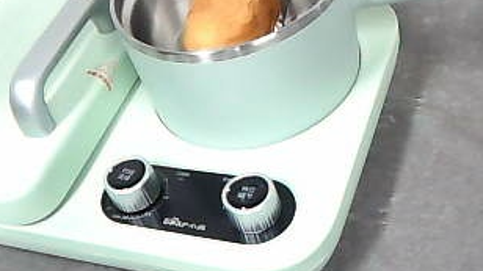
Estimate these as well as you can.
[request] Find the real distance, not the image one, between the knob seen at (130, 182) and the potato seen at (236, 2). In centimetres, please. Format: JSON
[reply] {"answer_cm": 13.1}
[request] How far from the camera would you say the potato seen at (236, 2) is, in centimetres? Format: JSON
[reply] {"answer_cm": 44.0}
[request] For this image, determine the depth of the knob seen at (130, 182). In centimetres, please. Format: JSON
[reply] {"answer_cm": 44.9}
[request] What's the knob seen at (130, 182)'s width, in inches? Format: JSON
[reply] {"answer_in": 1.3}
